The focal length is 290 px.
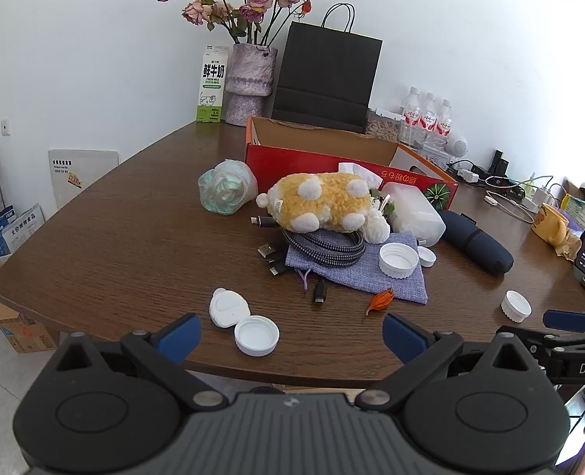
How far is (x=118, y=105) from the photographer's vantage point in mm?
805

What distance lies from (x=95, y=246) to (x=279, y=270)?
0.186 meters

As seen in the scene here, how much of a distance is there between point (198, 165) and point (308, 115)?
1.344ft

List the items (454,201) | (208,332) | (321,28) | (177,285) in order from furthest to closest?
(321,28) > (454,201) > (177,285) > (208,332)

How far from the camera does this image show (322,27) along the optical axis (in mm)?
613

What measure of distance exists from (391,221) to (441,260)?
0.272 feet

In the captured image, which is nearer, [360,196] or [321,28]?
[360,196]

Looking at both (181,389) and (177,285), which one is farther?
(177,285)

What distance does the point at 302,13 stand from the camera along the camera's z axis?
510mm

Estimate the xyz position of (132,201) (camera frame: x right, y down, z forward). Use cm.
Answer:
(-20.1, -4.7, 31.8)

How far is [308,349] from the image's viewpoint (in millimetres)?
191

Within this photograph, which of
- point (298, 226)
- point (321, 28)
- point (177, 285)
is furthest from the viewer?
point (321, 28)

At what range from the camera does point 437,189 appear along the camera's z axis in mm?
393

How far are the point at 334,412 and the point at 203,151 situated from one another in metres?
0.537

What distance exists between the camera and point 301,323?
0.210 metres

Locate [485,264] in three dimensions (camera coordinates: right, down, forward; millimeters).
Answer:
(260, 35, 320)

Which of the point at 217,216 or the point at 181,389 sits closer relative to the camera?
the point at 181,389

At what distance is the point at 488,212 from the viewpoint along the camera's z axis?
561mm

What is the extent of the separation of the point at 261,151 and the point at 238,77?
1.598 feet

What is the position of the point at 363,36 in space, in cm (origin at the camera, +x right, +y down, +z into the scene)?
(18.8, -54.0, 61.0)

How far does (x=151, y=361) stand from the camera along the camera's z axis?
0.232 ft

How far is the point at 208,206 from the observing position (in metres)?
0.319

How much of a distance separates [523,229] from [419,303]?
0.536 meters
